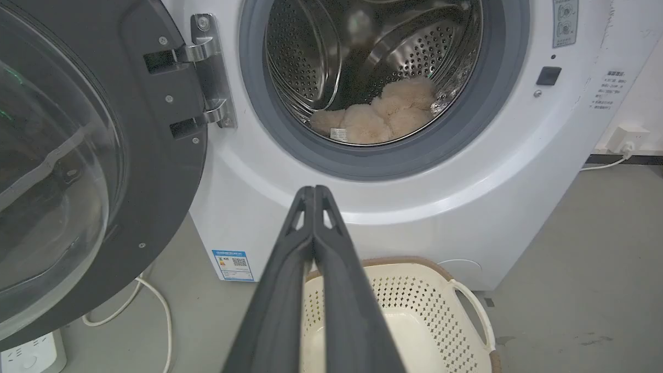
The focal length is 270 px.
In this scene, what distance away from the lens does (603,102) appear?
31.2 cm

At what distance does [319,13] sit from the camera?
0.582 metres

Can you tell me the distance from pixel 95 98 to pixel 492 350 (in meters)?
0.567

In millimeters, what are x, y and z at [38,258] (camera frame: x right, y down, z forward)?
(-310, 77, 257)

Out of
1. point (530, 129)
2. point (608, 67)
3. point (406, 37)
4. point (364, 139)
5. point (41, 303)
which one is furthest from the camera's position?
point (406, 37)

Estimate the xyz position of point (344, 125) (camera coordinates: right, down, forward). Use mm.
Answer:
(24, -118, 519)

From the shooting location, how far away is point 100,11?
0.203 m

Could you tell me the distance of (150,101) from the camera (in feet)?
0.858

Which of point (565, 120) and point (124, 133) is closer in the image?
point (124, 133)

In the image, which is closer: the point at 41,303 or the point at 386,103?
the point at 41,303

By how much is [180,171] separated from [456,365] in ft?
1.735

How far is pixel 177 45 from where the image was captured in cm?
25.7

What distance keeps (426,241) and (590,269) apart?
1.721 feet

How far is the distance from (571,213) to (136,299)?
1.213m

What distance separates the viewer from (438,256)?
0.511 m

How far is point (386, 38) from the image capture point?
627mm

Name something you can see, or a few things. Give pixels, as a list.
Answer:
- looped white cable (168, 333)

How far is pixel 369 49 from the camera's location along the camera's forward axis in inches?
25.30
